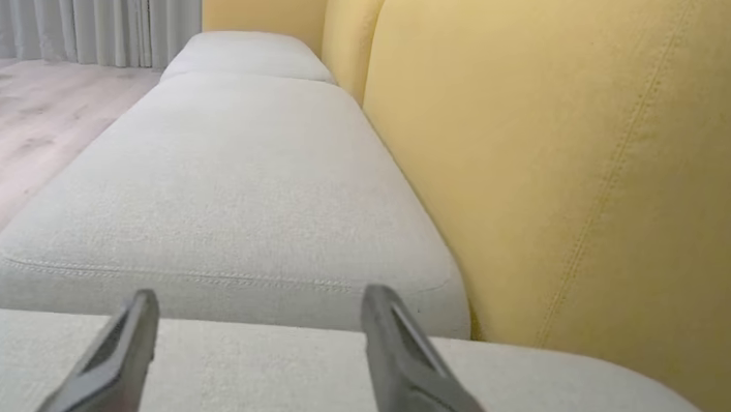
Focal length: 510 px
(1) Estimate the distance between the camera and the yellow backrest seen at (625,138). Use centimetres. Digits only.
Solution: 48.8
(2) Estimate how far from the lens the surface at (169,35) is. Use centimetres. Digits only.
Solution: 333.5
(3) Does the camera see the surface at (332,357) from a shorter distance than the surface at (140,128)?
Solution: Yep.
